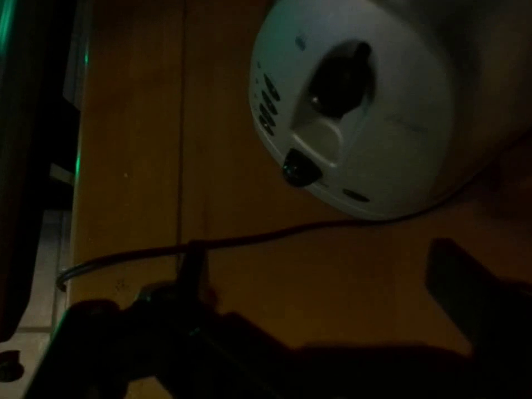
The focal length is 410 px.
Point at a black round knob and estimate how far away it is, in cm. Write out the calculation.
Location: (301, 171)
Edge pixels: (285, 160), (314, 182)
Apparent span = sqrt((314 - 285)^2 + (182 - 160)^2) = 36 px
Physical span: about 2.1 cm
Depth = focal length * physical span / apparent span = 410 * 2.1 / 36 = 23.9 cm
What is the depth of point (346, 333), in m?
0.28
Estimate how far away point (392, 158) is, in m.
0.18
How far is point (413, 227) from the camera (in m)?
0.29
